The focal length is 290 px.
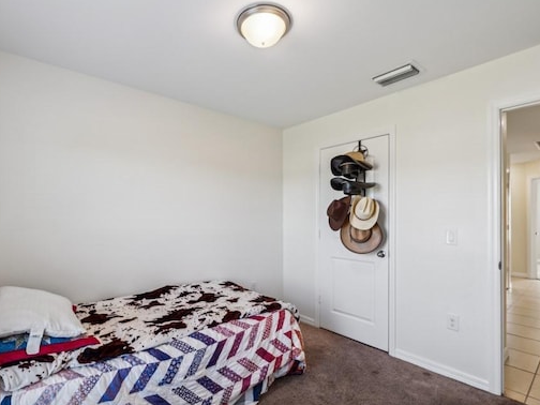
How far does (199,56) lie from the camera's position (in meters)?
2.08

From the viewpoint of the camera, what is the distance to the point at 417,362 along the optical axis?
2579 mm

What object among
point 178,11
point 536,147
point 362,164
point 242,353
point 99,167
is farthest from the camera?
point 536,147

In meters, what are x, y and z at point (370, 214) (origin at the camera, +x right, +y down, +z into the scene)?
(0.91, 0.12, 2.77)

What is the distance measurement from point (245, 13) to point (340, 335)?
9.91ft

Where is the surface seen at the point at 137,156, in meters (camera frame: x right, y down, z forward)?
(-1.19, -0.41, 2.55)

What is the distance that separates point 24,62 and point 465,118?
10.9ft

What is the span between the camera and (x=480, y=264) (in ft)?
7.52

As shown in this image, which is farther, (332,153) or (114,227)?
(332,153)

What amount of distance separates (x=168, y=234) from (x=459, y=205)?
249 cm

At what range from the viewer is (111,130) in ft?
7.90

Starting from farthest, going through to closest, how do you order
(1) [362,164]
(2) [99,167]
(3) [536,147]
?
(3) [536,147], (1) [362,164], (2) [99,167]

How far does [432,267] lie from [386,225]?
513mm

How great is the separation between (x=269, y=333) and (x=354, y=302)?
128 cm

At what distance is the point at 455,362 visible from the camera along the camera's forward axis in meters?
2.38

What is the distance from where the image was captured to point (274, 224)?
372cm

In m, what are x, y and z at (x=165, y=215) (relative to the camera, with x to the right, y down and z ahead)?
(-1.01, 0.13, 2.73)

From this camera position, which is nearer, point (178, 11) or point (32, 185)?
point (178, 11)

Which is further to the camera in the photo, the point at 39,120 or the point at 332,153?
the point at 332,153

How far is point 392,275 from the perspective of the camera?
277 cm

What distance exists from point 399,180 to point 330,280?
1.28 m

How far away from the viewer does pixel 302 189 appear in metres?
3.62

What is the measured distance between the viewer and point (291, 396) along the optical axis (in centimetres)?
206
